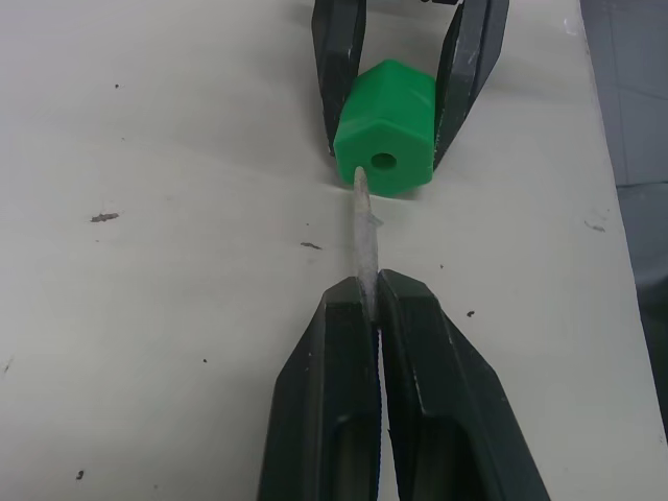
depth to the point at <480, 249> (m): 0.12
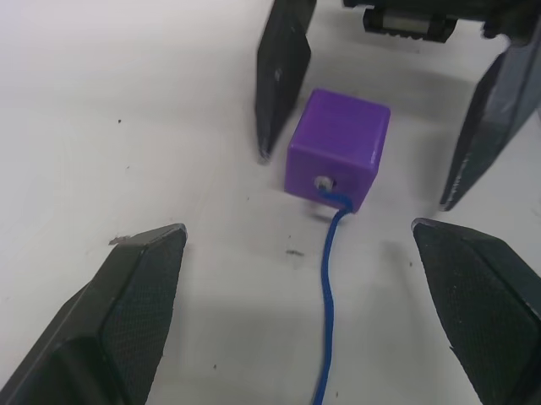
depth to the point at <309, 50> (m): 0.14
